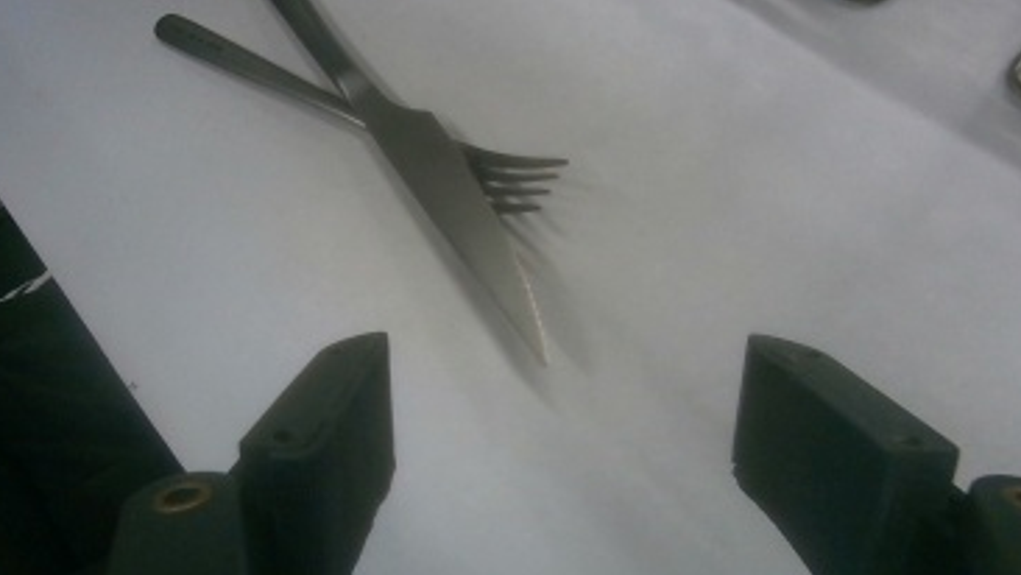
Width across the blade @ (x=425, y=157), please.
0.6 in
